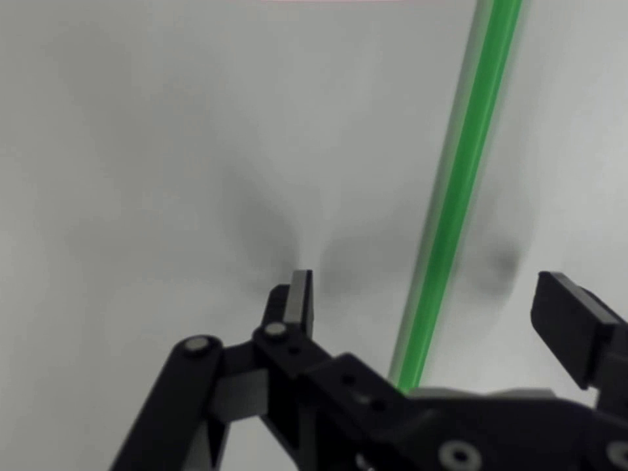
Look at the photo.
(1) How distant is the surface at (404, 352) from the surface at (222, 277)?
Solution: 78 mm
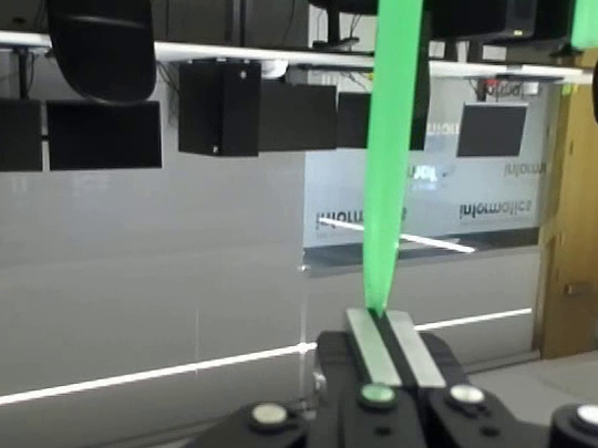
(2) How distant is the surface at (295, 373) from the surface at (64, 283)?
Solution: 1621 mm
